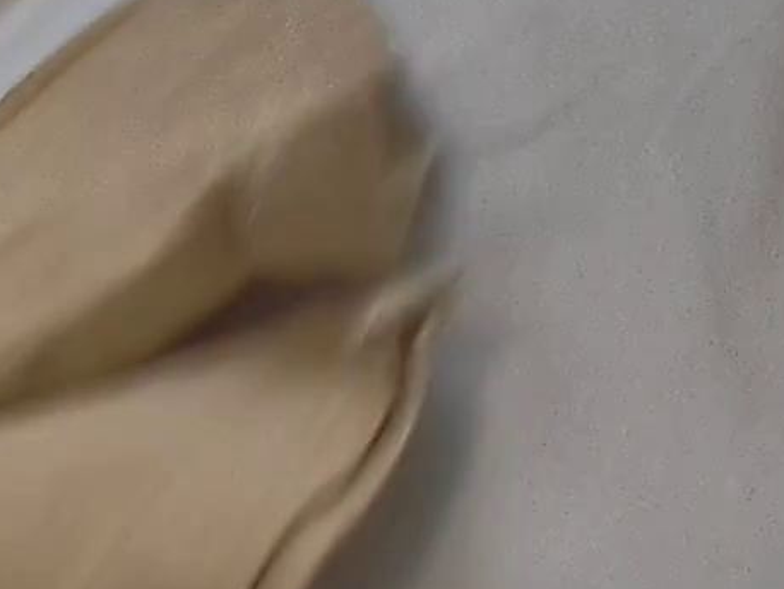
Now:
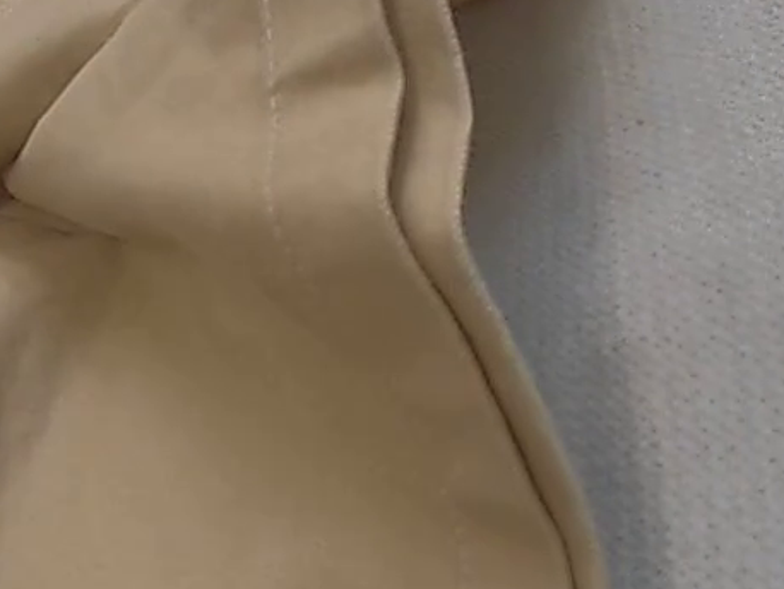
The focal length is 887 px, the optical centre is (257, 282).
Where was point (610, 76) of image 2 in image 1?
[430, 523]
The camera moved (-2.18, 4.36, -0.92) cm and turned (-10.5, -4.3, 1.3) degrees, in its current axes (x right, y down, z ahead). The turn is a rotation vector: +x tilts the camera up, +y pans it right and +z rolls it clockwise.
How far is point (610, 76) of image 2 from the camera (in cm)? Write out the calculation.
Same point in image 1: (430, 523)
Lens distortion: too large to triangulate
Depth ≈ 13.4 cm
